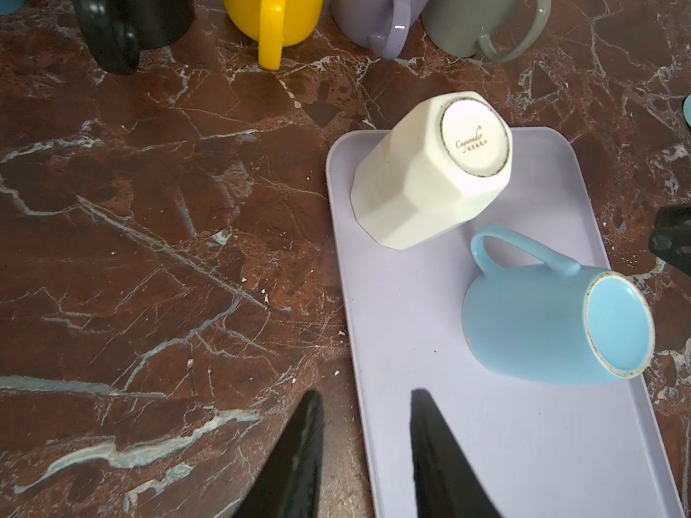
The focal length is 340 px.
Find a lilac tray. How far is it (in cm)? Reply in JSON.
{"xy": [564, 450], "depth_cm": 28.9}
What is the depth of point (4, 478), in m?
0.185
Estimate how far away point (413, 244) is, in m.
0.265
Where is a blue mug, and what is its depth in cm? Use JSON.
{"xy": [557, 318], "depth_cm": 21.1}
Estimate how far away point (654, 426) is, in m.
0.310
